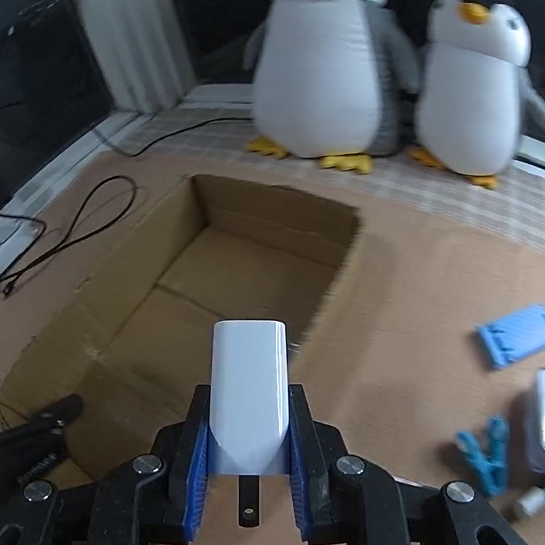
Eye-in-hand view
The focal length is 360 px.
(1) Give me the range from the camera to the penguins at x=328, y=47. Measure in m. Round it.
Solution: About 0.29 metres from the camera.
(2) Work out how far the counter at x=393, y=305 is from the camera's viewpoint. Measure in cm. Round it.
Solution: It's about 27 centimetres away.
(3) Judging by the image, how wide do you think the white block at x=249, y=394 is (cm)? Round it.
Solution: I'd say 2 centimetres.
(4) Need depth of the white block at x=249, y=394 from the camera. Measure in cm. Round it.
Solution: Roughly 10 centimetres.
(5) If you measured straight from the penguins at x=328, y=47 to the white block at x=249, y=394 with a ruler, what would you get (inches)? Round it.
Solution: roughly 14 inches
